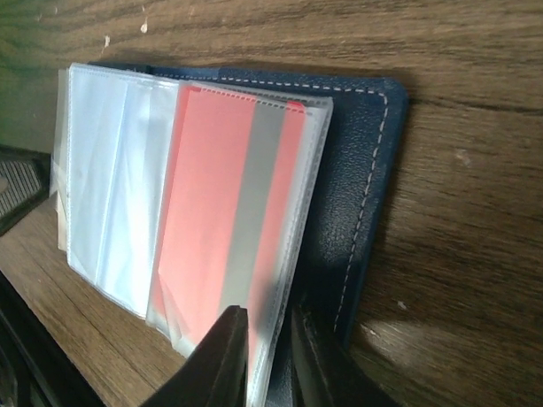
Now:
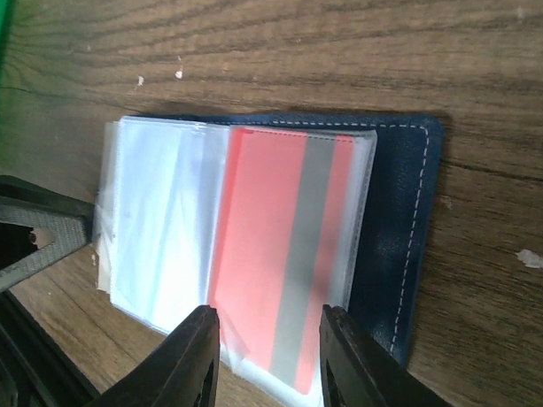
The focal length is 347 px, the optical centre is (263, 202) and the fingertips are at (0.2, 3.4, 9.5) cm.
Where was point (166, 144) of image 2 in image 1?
[112, 98]
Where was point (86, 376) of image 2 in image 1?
[76, 366]
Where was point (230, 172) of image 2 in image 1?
[176, 136]
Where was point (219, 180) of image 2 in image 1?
[166, 143]
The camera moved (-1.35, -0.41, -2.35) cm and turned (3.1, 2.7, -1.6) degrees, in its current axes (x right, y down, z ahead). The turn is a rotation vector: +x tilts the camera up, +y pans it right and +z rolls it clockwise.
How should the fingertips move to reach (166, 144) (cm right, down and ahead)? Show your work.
Same point in image 1: (112, 98)
Lens distortion: small
Corrected for the turn = (112, 98) rotated by (-3.1, -2.7, 1.6) degrees = (97, 112)
Disparity in x = 97 - 166 = -69 px
Pixels from centre = 97 - 263 = -166 px
Depth = (focal length × move right - pixels from centre × move ahead) / disparity = (347 × (-1.35) - (-166) × (-2.35)) / (-69) = (-468.45 - 390.1) / (-69) = -858.55 / (-69) = 12.4 cm
Right of the camera = (x - centre x) × depth / focal length = (166 - 263) × 12.4 / 347 = -3.5 cm
Down from the camera = (y - centre y) × depth / focal length = (144 - 202) × 12.4 / 347 = -2.1 cm
From the fingertips = (right, down, depth) - fingertips = (-3.5, -2.1, 12.4) - (0.2, 3.4, 9.5) = (-3.7, -5.5, 2.9) cm
If I closed now, would that point be between the fingertips? no
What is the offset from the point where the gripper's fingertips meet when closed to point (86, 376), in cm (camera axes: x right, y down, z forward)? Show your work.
Same point in image 1: (76, 366)
Lens distortion: small
Corrected for the turn = (76, 366) rotated by (-3.1, -2.7, 1.6) degrees = (44, 389)
Disparity in x = 44 - 86 = -42 px
Pixels from centre = 44 - 263 = -219 px
Depth = (focal length × move right - pixels from centre × move ahead) / disparity = (347 × (-1.35) - (-219) × (-2.35)) / (-42) = (-468.45 - 514.65) / (-42) = -983.1 / (-42) = 23.4 cm
Right of the camera ≈ -12.2 cm
Down from the camera ≈ 11.9 cm
From the fingertips = (right, down, depth) - fingertips = (-12.2, 11.9, 23.4) - (0.2, 3.4, 9.5) = (-12.4, 8.5, 13.9) cm
If I closed now, would that point be between the fingertips? no
